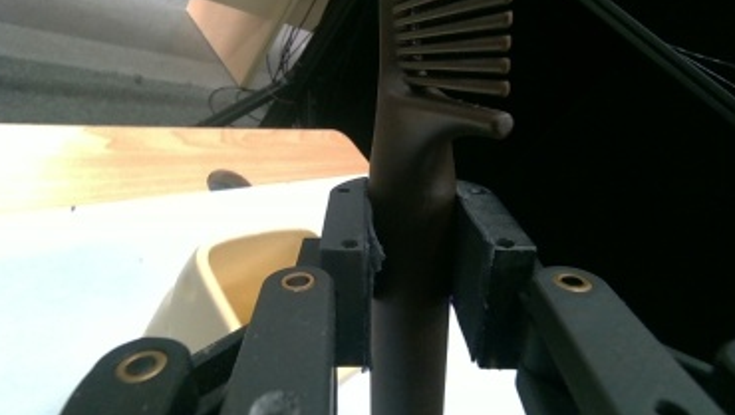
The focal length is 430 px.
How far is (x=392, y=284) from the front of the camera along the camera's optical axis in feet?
0.324

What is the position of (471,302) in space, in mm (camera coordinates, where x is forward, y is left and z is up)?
(88, -21, -19)

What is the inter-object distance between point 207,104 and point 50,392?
166.5 cm

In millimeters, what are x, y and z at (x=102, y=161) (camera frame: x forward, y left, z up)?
(356, 221, 38)

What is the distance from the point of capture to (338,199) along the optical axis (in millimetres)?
101

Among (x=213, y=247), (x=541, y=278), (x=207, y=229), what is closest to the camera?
(x=541, y=278)

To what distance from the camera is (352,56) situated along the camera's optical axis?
1.446 m

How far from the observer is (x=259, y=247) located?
0.718ft

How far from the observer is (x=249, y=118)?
5.568 ft

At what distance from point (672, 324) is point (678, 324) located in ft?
0.038

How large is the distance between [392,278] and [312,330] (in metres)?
0.040

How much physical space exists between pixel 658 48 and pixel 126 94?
1580mm

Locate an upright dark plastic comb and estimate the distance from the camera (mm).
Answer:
(410, 231), 95 mm

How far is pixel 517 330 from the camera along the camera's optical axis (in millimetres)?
83

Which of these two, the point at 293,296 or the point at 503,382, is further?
the point at 503,382

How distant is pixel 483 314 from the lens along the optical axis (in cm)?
8.2

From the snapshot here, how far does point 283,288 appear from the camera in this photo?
0.071m

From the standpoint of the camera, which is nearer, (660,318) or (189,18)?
(660,318)
